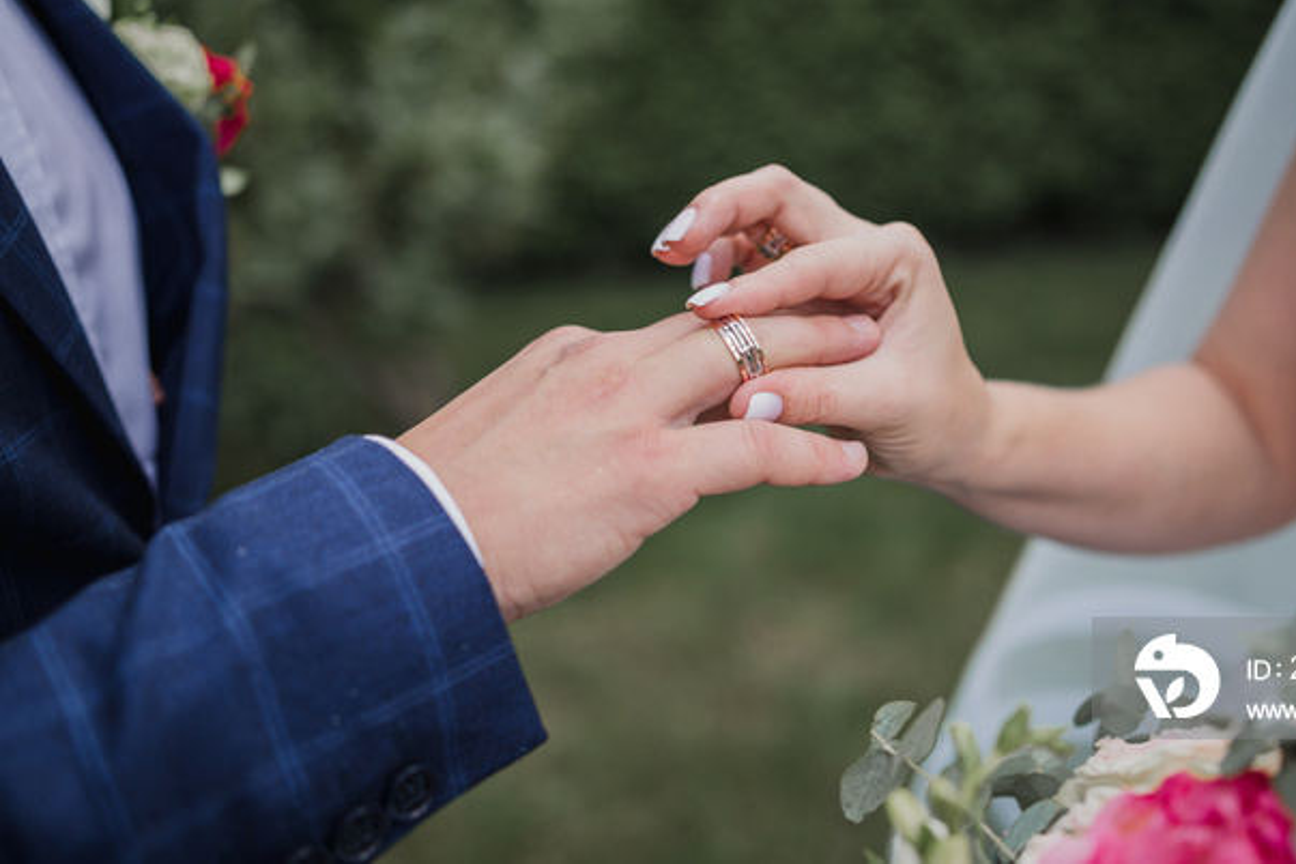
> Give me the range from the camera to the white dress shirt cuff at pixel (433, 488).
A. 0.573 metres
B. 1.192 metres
A
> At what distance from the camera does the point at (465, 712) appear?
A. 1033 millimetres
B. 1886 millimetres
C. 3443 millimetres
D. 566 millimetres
D
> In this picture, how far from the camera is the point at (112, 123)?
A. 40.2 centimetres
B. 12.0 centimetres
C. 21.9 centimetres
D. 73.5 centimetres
D
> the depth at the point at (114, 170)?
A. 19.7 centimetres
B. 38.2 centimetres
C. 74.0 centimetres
C
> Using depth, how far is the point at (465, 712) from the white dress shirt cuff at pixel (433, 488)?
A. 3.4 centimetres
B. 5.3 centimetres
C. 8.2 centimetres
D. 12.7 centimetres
C
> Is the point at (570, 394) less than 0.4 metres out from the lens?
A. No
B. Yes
A
